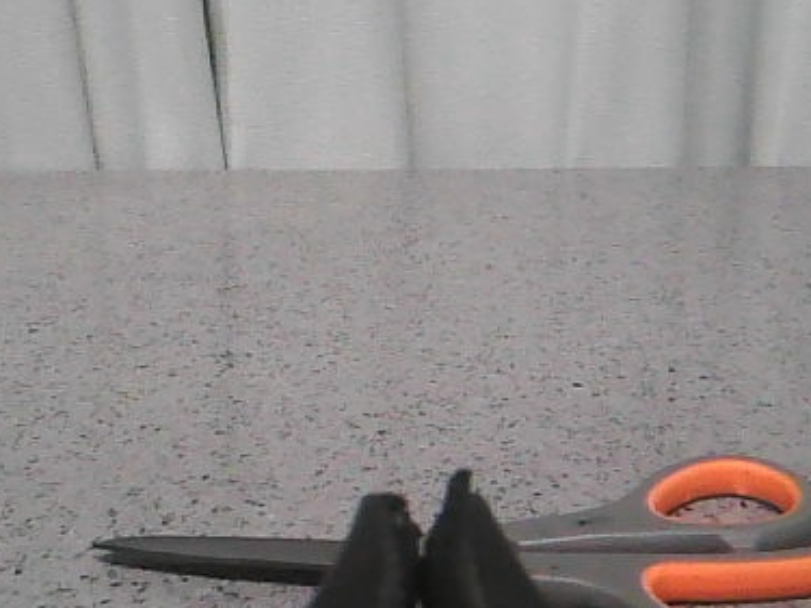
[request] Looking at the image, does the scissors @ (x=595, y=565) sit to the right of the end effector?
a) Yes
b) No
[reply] a)
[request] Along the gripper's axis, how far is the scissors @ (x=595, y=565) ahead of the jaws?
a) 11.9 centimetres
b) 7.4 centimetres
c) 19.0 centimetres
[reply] a)
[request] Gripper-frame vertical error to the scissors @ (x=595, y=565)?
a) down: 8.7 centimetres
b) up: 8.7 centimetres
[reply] a)
